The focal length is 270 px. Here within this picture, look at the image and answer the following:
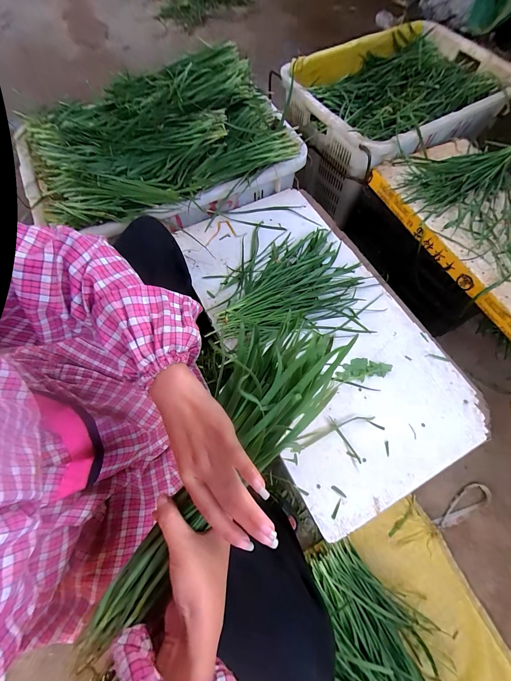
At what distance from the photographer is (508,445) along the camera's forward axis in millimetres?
716

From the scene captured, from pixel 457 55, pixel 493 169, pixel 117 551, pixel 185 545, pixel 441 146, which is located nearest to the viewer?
pixel 185 545

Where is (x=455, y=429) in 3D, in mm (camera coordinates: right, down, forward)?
(363, 161, 481)

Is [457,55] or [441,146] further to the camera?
[457,55]

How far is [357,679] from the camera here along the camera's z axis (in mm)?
490

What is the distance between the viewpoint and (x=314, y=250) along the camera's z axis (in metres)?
0.611

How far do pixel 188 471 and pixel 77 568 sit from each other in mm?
225

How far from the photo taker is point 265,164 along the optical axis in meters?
0.614

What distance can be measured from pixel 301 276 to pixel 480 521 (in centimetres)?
73.8

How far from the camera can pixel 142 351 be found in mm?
240

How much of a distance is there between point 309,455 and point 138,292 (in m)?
0.389

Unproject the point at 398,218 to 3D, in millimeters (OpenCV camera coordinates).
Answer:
(381, -325, 706)

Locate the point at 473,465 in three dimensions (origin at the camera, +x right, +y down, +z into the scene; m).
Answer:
(0.577, 0.330, 0.702)

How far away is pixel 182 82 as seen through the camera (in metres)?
0.609

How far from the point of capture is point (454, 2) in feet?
4.552

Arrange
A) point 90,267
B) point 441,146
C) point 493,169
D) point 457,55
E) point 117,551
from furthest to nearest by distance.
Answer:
point 457,55, point 441,146, point 493,169, point 117,551, point 90,267

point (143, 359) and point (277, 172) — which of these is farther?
point (277, 172)

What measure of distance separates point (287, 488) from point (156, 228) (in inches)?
25.99

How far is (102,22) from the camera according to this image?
1.266 metres

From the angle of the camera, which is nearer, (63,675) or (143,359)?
(143,359)

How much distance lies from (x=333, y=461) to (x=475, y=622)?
20.82 inches

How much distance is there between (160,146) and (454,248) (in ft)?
2.354

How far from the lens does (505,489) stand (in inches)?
26.52
